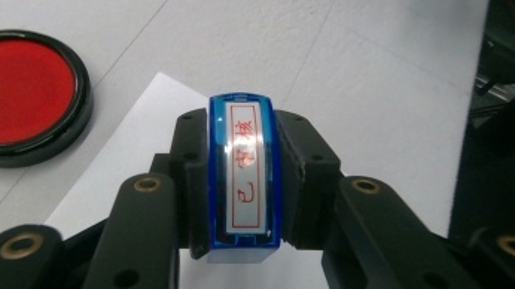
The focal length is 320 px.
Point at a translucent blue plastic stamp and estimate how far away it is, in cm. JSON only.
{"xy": [244, 149], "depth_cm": 8.6}
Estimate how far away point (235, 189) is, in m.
0.086
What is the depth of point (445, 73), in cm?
21.2
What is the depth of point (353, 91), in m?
0.194
